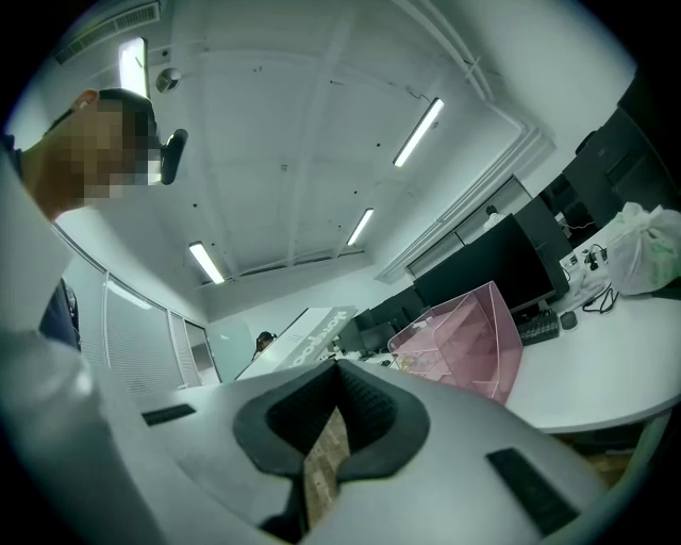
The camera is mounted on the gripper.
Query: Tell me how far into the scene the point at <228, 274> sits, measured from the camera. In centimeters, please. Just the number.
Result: 335.0
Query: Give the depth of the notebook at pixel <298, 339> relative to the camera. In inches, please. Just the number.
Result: 10.2
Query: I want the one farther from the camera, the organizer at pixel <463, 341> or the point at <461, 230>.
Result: point at <461, 230>
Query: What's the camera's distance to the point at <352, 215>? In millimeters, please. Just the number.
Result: 3603
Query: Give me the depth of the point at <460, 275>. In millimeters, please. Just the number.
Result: 568
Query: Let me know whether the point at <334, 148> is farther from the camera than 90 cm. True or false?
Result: true
